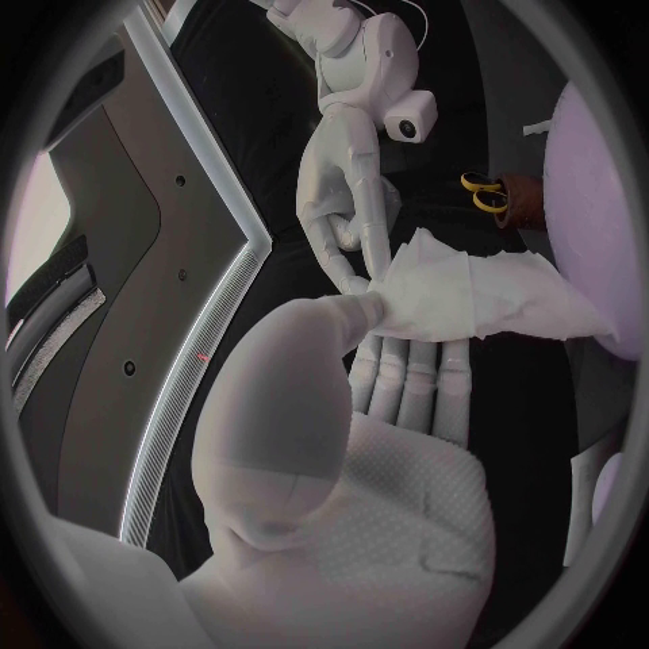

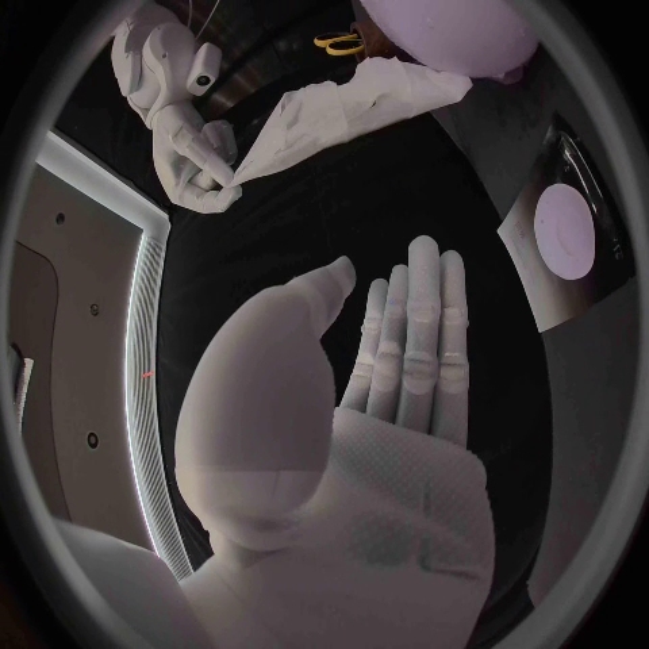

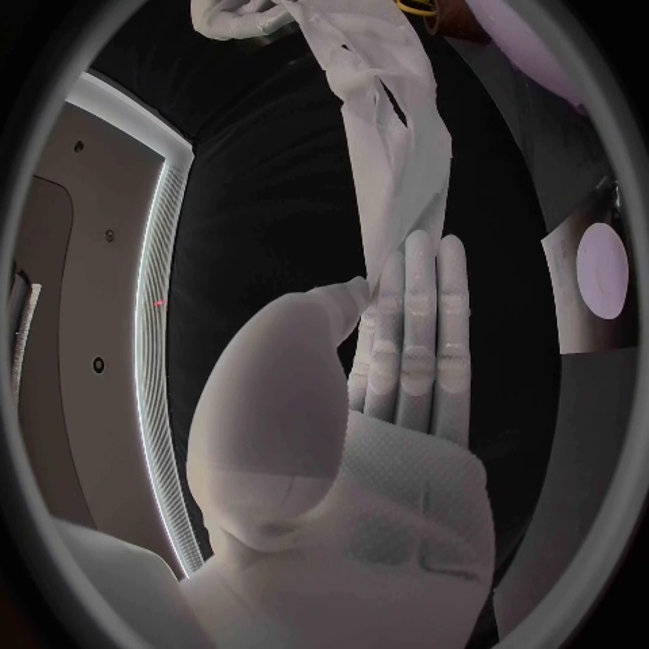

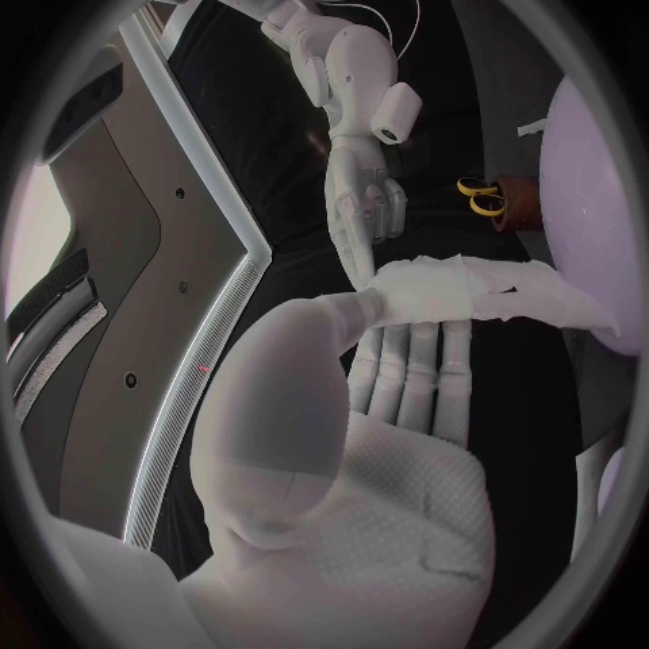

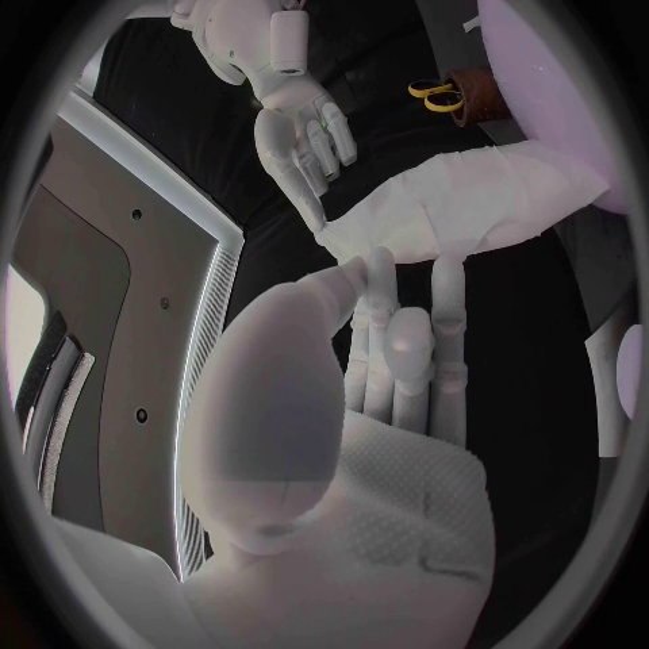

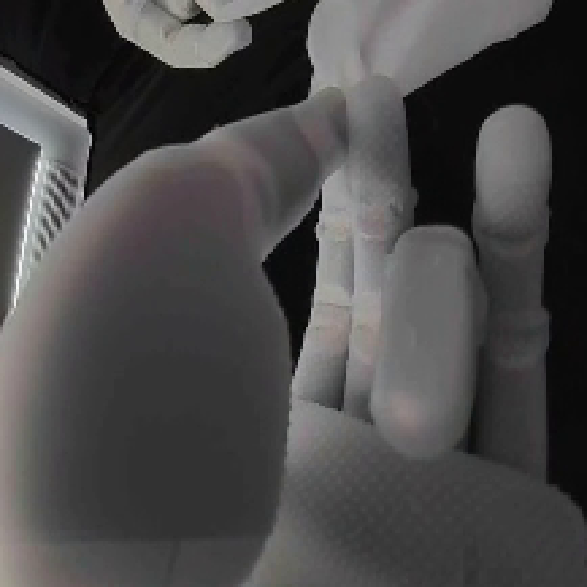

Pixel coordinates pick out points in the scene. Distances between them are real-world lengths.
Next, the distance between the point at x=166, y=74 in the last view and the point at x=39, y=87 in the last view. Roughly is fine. 0.65 m
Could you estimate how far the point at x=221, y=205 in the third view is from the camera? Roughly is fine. 0.84 m
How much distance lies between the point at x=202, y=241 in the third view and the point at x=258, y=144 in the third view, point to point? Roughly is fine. 0.54 m
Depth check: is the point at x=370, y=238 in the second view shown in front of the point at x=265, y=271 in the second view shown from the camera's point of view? yes
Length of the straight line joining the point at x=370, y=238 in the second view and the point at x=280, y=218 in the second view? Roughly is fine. 0.40 m
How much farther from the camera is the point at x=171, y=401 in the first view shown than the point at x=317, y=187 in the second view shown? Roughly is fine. 0.33 m
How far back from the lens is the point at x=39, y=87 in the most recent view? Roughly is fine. 1.19 m
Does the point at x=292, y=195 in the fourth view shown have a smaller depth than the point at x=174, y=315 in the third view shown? no
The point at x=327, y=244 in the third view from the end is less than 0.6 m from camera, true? no
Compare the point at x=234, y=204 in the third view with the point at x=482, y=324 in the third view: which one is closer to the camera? the point at x=482, y=324 in the third view
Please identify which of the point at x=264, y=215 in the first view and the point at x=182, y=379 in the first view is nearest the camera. the point at x=182, y=379 in the first view
